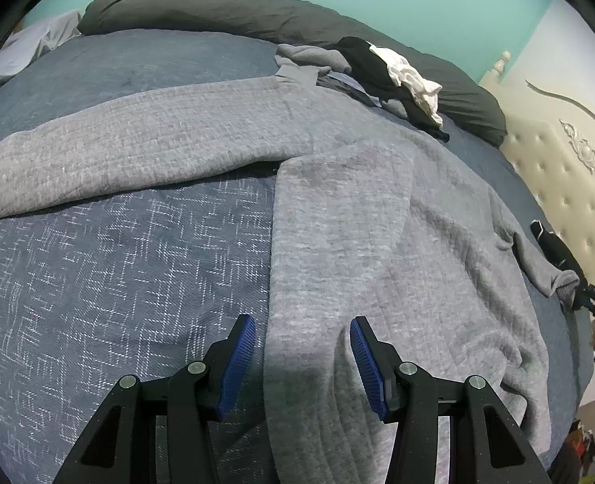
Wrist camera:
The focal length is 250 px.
[request] How far off is the point at (145, 393) from whoever took this picture?
(A) 3 centimeters
(B) 6 centimeters
[reply] B
[request] The point at (332, 232) — depth?
(A) 17 centimeters
(B) 25 centimeters
[reply] A
[request] How much deeper does the point at (139, 254) sit in the image than the point at (118, 346) (cm)? No need to be exact.
[reply] 3 centimeters.
